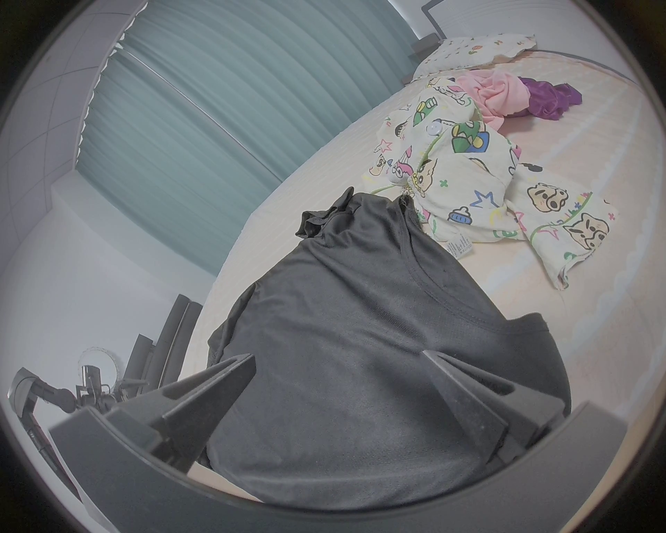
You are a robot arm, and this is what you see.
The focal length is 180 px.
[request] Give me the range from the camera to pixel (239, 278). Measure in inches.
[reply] Approximately 22.3 in
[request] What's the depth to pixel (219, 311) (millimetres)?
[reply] Approximately 540 mm
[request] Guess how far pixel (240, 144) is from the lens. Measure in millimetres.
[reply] Approximately 1220 mm
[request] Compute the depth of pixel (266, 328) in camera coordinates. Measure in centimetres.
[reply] Approximately 28.5 cm
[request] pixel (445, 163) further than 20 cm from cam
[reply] No
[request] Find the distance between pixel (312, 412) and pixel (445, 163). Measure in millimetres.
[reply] Approximately 273 mm
